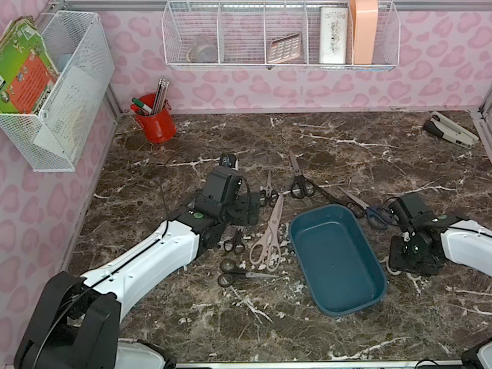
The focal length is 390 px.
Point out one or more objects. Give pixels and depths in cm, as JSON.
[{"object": "large black handled scissors", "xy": [302, 187], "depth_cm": 104.7}, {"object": "black scissors lying sideways", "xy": [226, 278], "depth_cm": 89.1}, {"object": "small brown calculator", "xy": [288, 47], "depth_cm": 96.3}, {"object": "white wire shelf basket", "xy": [306, 27], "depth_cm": 90.5}, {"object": "clear tape roll", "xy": [200, 52], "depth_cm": 94.7}, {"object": "white patterned card", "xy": [333, 22], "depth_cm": 93.5}]
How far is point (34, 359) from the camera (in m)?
0.432
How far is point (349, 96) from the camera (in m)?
1.237
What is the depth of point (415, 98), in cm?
124.8
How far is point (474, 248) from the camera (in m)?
0.582
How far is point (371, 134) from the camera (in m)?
1.174
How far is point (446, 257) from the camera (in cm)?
64.7
